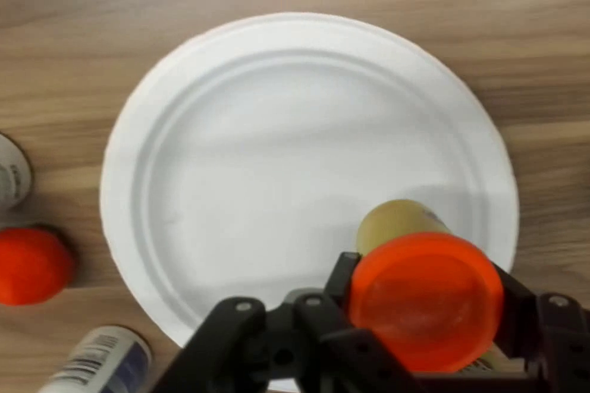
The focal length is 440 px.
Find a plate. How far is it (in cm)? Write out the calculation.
Location: (298, 120)
Opposite edges: (100, 208), (489, 117)
Size in the image = √((489 - 100)² + (208 - 117)²) = 400 px
True size ≈ 20.4 cm
Distance from the camera = focal length × true size / size in the image = 440 × 20.4 / 400 = 22.4 cm
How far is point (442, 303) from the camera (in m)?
0.140
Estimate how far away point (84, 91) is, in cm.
22.7
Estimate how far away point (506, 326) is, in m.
0.143
